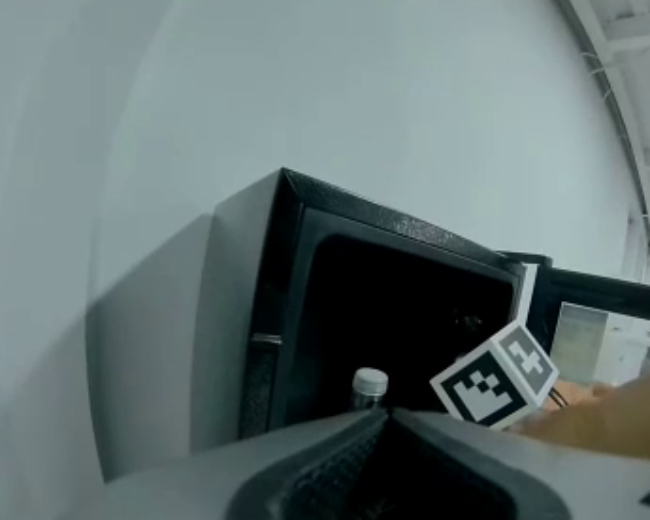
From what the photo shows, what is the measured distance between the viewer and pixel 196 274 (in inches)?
18.51

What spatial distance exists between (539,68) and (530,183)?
589 mm

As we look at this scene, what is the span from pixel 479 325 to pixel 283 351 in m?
0.313

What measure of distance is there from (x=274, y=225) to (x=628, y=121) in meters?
3.102

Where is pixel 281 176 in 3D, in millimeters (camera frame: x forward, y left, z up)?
(179, 28, 53)

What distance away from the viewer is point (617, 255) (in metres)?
1.832

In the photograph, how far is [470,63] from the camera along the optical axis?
72.1cm

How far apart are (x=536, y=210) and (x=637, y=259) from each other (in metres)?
3.634

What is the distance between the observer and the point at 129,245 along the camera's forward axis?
16.70 inches

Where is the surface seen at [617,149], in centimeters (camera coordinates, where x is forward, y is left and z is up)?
(164.3, -252.9, 105.5)

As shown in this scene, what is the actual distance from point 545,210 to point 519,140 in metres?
0.367

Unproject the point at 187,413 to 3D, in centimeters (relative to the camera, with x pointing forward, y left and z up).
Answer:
(47.4, 26.2, -27.6)

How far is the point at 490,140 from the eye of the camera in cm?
79.3

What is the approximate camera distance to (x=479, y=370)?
0.190m

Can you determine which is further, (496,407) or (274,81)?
(274,81)

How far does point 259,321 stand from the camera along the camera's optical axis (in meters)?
0.180

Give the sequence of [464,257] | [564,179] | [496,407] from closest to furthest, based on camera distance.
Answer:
[496,407]
[464,257]
[564,179]

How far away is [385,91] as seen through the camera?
0.604 metres

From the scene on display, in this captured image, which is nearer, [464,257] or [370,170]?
[464,257]

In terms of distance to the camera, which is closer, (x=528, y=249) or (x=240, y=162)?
(x=240, y=162)

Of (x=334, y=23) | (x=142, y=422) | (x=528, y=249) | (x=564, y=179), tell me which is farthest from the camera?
(x=564, y=179)

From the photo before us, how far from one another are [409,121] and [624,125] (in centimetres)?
269.4

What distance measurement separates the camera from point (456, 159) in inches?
28.75
